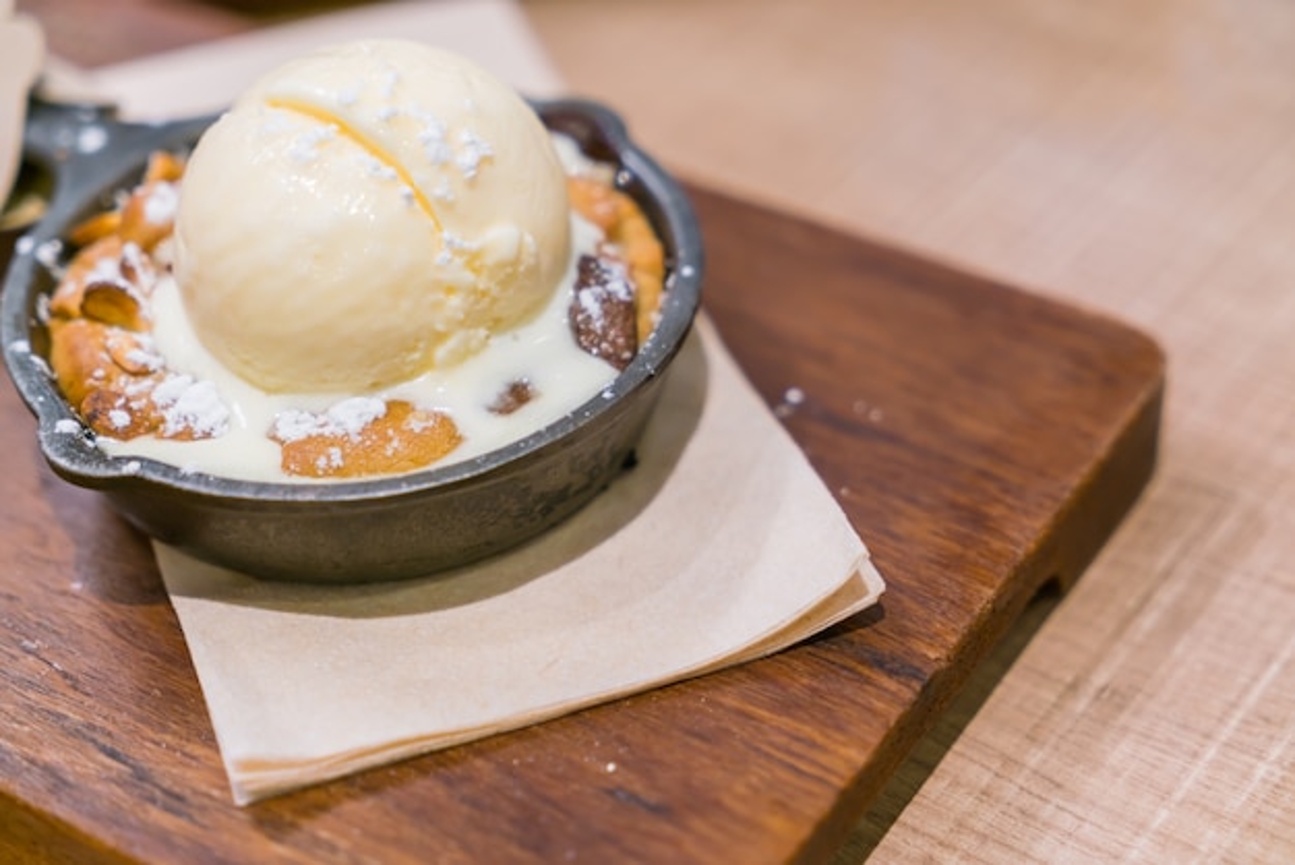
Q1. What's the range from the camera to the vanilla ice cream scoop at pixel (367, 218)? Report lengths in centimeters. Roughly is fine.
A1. approximately 37 centimeters

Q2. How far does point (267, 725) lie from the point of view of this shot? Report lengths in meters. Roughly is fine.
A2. approximately 0.35 meters

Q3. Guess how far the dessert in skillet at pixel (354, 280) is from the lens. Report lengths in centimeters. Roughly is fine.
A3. approximately 37 centimeters

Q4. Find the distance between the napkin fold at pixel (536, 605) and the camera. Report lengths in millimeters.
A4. approximately 377 millimeters

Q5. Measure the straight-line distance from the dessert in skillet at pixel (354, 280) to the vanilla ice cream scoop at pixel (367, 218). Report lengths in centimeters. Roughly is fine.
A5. approximately 1 centimeter

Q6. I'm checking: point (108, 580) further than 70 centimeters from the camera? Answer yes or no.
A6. no

